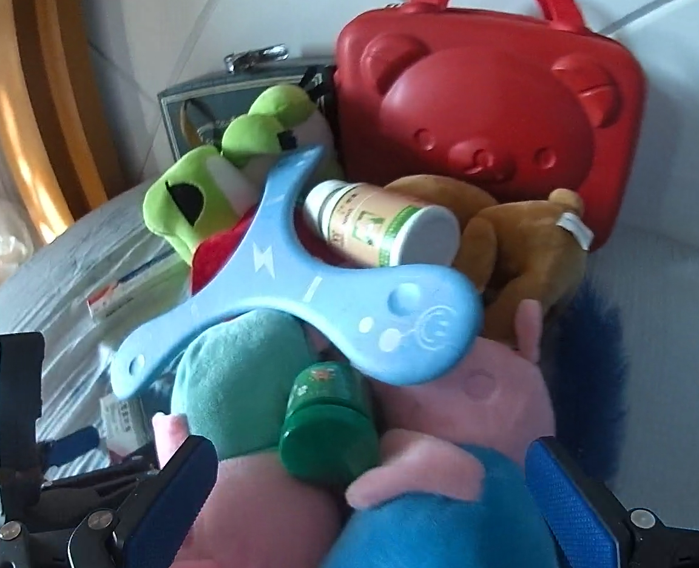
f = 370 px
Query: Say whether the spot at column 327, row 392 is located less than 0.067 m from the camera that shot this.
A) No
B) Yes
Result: A
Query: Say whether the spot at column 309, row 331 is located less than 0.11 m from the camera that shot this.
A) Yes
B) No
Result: B
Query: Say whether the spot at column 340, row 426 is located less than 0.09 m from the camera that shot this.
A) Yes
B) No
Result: B
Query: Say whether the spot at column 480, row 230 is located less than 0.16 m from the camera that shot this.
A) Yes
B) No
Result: B
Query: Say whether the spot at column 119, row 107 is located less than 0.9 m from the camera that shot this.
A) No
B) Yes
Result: B
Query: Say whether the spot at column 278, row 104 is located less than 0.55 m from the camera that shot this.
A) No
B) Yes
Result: B
